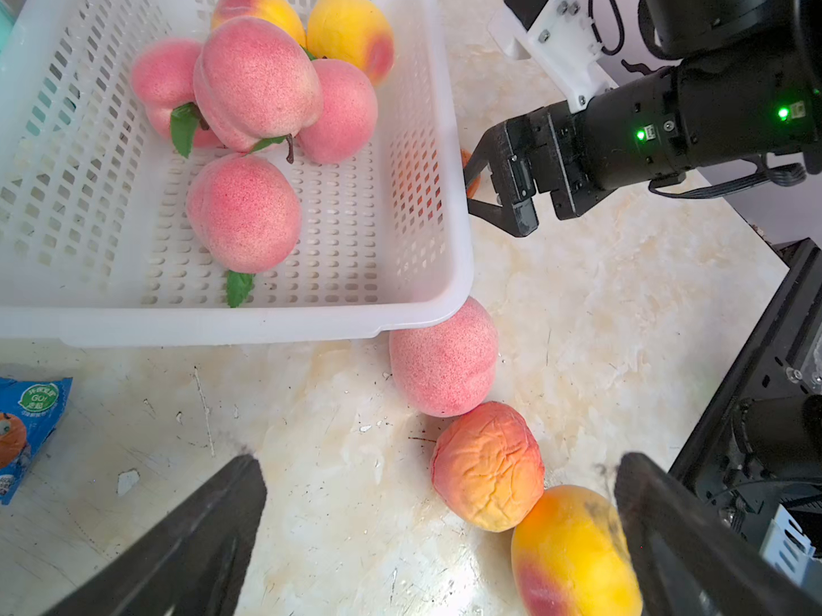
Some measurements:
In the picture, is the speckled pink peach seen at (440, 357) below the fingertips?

no

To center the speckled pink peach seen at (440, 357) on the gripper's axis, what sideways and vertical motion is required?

right 0.4 cm and down 7.0 cm

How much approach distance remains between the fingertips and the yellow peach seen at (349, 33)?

roughly 31.7 cm

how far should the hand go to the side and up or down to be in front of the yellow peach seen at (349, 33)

left 7.3 cm and up 10.5 cm

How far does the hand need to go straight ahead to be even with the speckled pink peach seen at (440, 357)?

roughly 12.7 cm

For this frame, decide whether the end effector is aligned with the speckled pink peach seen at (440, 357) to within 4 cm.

no

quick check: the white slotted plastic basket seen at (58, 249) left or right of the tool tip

left

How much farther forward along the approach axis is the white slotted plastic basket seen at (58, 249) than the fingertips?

roughly 13.9 cm

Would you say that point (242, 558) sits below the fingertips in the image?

yes

